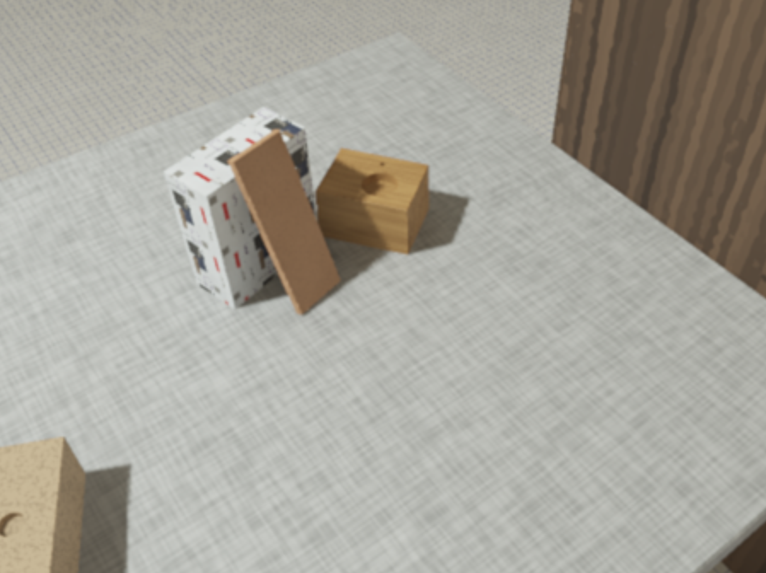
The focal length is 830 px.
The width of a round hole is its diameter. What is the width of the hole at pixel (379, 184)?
0.032 metres.

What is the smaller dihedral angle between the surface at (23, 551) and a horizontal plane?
0 deg.

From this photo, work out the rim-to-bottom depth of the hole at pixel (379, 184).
0.010 metres.

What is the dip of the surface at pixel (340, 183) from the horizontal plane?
0 deg.

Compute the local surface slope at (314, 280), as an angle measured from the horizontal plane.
71 deg.

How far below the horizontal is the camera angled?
47 deg.

